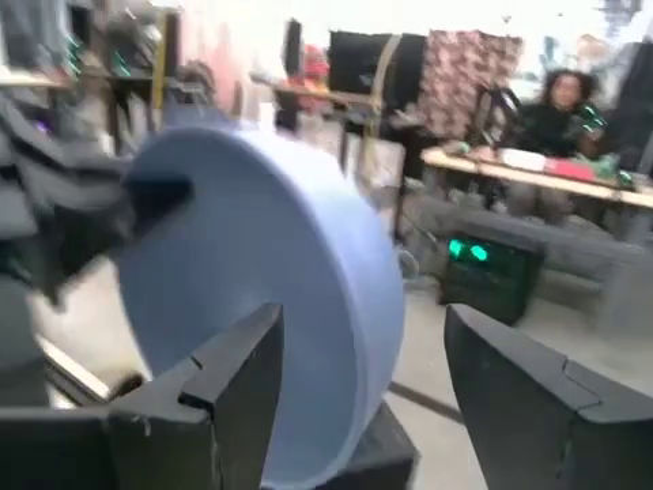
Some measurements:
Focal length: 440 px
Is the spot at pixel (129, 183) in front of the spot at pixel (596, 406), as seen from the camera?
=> No.
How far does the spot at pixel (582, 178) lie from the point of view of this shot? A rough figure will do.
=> The spot at pixel (582, 178) appears at a camera distance of 215cm.
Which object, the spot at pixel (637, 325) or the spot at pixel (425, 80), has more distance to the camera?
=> Between the spot at pixel (637, 325) and the spot at pixel (425, 80), the greater distance from the camera belongs to the spot at pixel (425, 80).
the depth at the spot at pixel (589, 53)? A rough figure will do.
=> The depth of the spot at pixel (589, 53) is 284cm.
